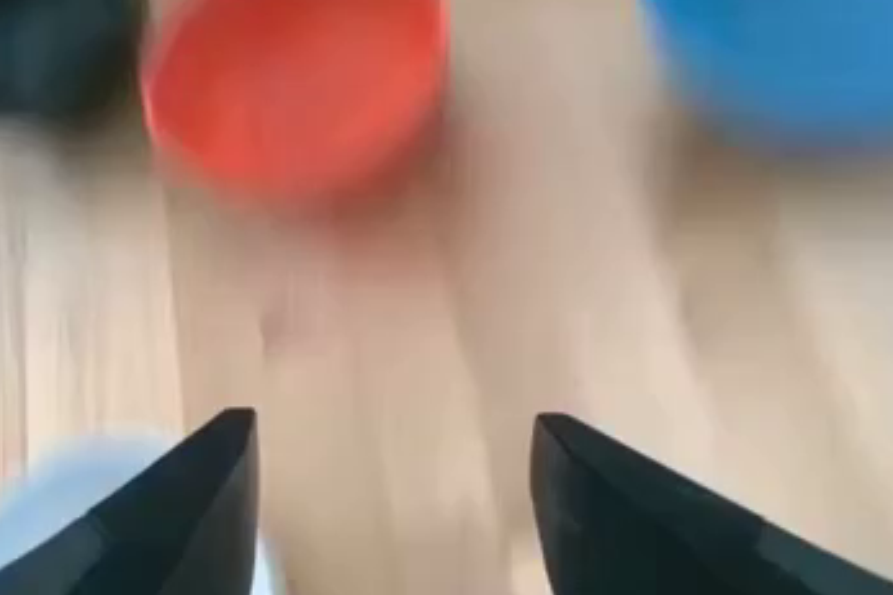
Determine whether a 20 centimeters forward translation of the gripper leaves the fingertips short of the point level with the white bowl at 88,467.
yes
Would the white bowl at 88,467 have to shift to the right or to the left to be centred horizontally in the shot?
right
